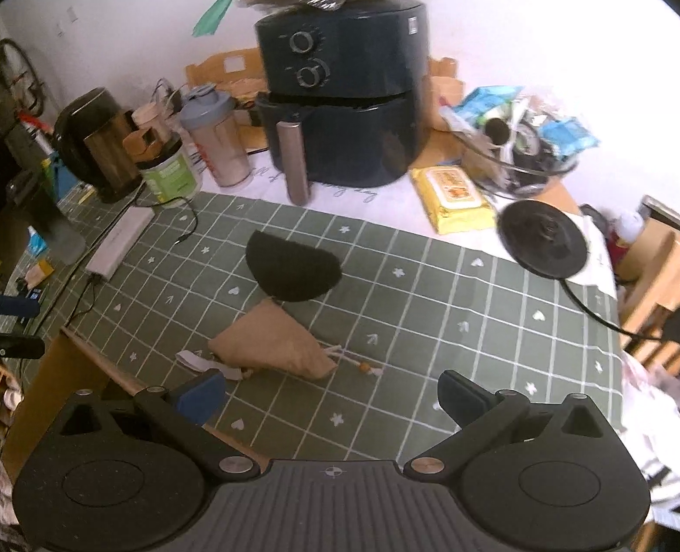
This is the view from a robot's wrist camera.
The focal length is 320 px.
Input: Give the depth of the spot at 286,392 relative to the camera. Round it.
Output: About 0.34m.
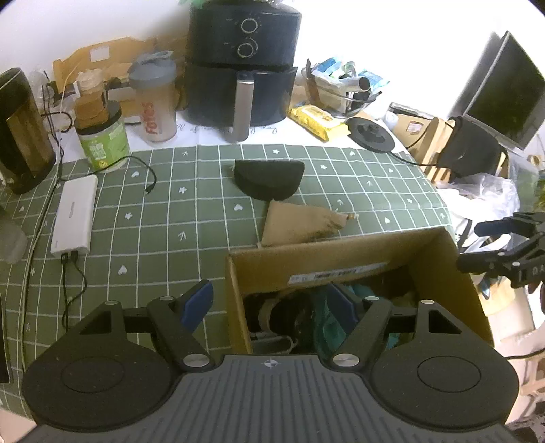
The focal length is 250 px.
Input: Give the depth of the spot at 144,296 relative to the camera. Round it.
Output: About 0.32m.
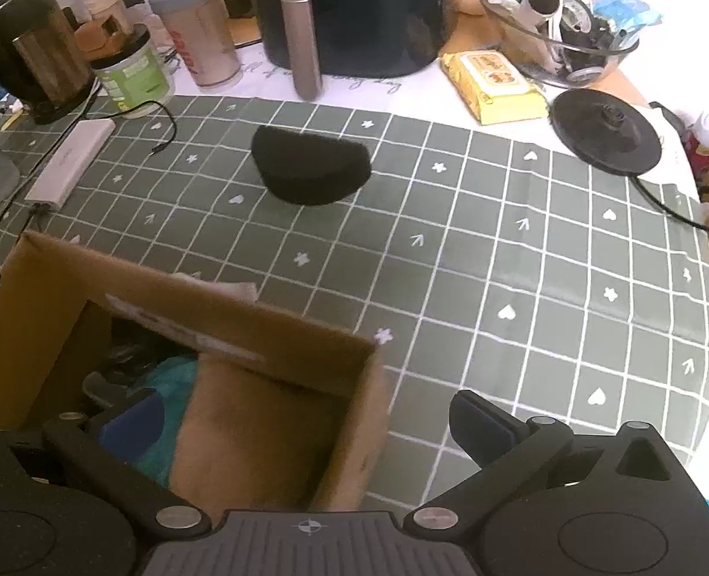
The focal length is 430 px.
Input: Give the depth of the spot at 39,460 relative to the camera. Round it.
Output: About 0.07m.
